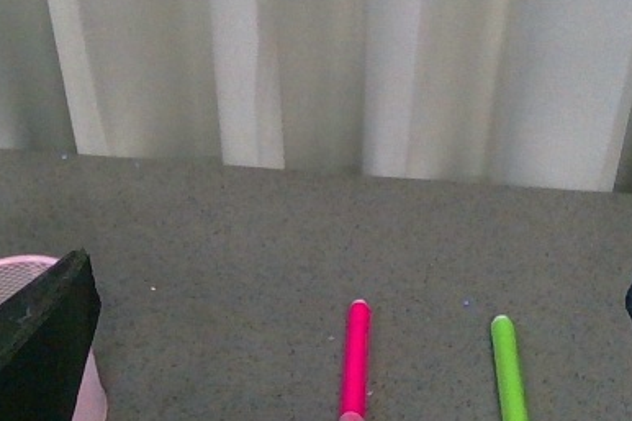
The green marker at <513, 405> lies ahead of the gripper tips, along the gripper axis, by 18.2 centimetres.
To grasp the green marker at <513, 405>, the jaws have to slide right.
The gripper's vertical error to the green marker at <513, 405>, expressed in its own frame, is 27.5 centimetres down.
